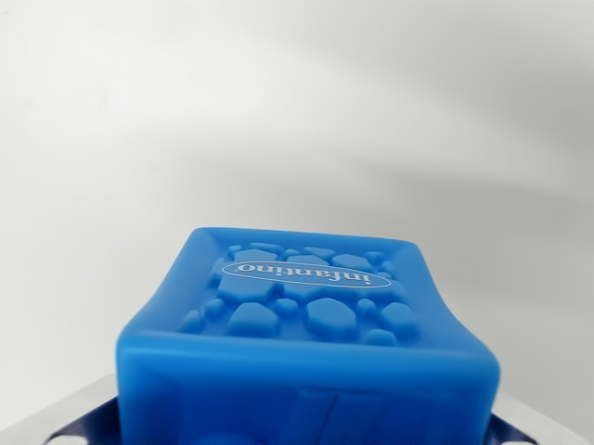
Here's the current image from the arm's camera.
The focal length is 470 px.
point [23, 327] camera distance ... 24.2 cm
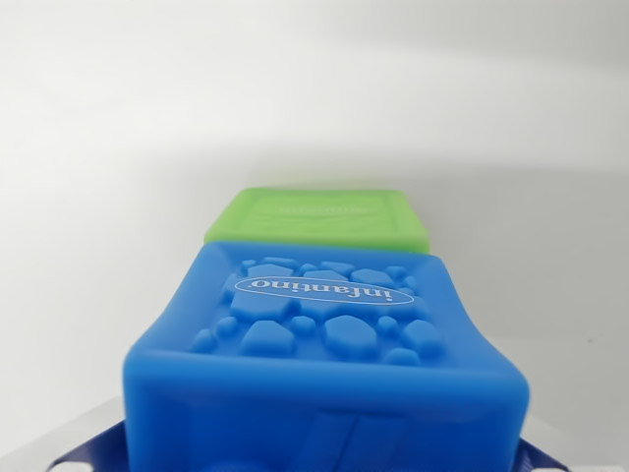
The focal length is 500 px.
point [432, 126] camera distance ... 15.5 cm
